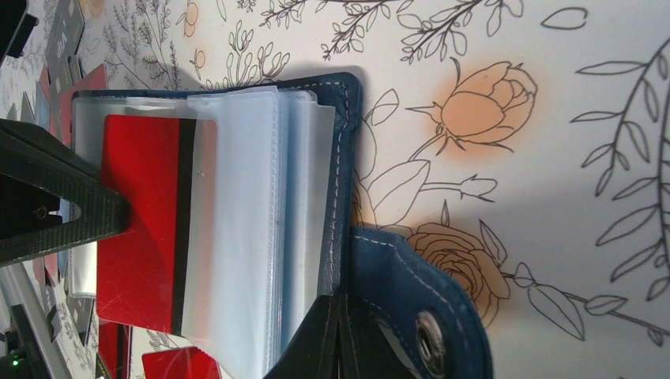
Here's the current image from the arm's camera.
Question: How far is the fingertip position from the red card at (147, 142)? Round it.
Answer: ~4 inches

